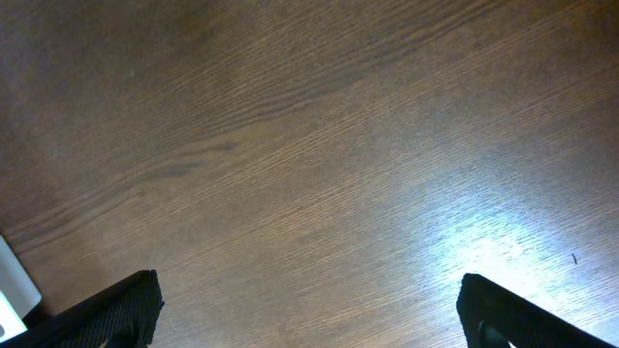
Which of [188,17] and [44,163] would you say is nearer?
[188,17]

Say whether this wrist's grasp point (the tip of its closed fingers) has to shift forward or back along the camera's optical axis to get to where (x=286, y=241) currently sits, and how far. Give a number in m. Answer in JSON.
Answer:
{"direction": "forward", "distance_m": 0.190}

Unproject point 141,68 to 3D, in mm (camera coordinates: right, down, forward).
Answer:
(-140, -89, 265)

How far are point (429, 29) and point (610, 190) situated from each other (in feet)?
0.663

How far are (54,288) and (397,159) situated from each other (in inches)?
13.96

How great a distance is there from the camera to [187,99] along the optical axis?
10.50 inches

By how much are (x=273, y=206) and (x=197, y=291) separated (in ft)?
0.377

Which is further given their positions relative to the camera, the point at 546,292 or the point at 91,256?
the point at 91,256

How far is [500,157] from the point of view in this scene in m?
0.259

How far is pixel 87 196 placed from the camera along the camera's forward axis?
0.290 m

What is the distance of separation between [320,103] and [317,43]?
0.047 metres

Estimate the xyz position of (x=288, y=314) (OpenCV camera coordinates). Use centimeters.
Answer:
(-1.7, 13.5, 29.8)

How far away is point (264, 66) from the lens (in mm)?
257

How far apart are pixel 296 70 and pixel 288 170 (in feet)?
0.276

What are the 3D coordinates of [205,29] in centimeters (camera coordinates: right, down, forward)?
(-8.3, -11.7, 25.5)

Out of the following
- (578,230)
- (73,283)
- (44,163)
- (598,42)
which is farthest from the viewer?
(73,283)

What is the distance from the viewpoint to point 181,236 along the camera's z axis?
0.291m

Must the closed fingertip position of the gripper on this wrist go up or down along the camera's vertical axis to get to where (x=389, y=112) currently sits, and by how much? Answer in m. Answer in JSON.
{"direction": "up", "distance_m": 0.084}

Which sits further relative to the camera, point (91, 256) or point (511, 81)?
point (91, 256)

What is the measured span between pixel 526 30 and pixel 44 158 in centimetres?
42.6

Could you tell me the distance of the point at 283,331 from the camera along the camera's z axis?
0.302 m

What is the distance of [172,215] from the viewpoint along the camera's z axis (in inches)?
11.31

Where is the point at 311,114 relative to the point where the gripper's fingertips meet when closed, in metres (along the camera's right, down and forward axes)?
(0.005, -0.084, 0.168)

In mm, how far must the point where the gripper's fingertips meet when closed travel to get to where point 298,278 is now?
206

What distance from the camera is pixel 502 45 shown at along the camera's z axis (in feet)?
0.800

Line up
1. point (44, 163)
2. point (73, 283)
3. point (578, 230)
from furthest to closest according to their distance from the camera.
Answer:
point (73, 283)
point (44, 163)
point (578, 230)

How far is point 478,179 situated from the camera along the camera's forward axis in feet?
0.866
